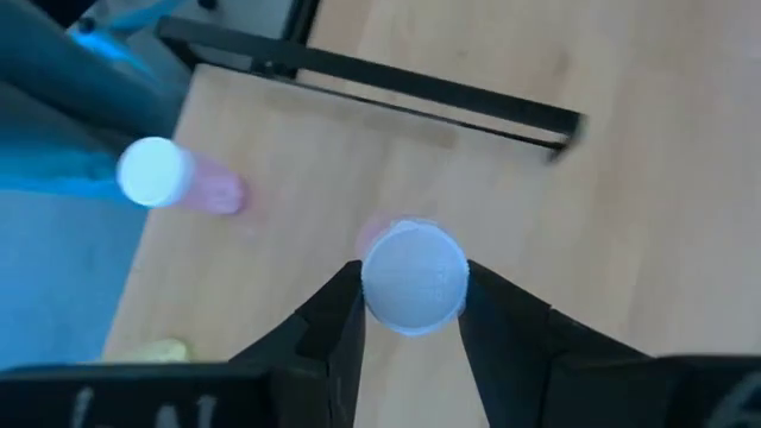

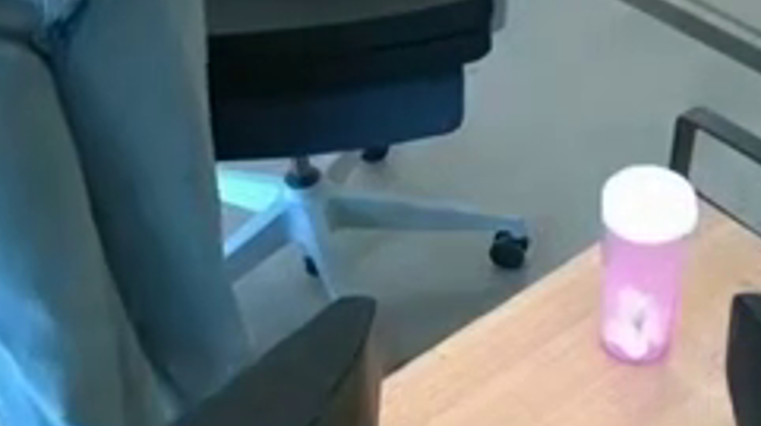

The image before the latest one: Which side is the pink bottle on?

Left.

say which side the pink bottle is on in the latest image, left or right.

Right.

